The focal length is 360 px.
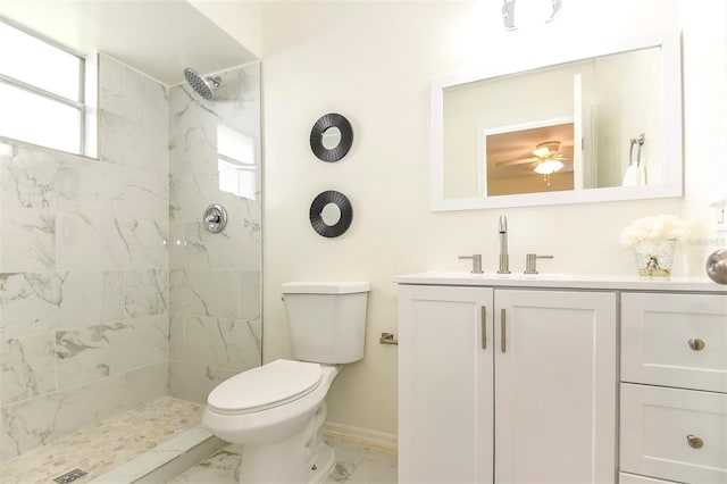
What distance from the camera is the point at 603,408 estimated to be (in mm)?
1061

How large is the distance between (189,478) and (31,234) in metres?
1.36

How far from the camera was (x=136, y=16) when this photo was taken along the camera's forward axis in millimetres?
1791

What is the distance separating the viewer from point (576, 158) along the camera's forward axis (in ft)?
4.90

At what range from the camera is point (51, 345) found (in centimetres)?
180

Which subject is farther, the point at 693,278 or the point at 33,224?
the point at 33,224

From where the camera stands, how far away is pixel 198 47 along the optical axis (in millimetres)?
2055

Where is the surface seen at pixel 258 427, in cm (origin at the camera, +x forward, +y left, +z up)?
(121, 35, -62)

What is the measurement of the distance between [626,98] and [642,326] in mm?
941

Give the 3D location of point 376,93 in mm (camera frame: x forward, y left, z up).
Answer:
(1854, -66, 753)

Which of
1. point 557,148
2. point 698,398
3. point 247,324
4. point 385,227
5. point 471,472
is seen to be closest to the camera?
point 698,398

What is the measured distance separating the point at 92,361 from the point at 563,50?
2734 mm

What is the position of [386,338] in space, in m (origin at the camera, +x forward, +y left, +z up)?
(1.77, -0.11, -0.47)

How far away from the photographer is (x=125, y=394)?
2111 mm

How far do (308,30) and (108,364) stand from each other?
2176mm

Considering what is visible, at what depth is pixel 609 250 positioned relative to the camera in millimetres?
1427

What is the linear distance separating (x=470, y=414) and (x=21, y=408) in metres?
1.99

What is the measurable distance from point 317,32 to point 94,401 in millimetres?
2342

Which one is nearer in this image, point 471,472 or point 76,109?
point 471,472

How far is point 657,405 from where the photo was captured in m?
1.01

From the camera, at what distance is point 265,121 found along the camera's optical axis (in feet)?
7.04

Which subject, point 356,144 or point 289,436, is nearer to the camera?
point 289,436

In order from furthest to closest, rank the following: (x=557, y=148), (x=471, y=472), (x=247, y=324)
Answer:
(x=247, y=324) → (x=557, y=148) → (x=471, y=472)
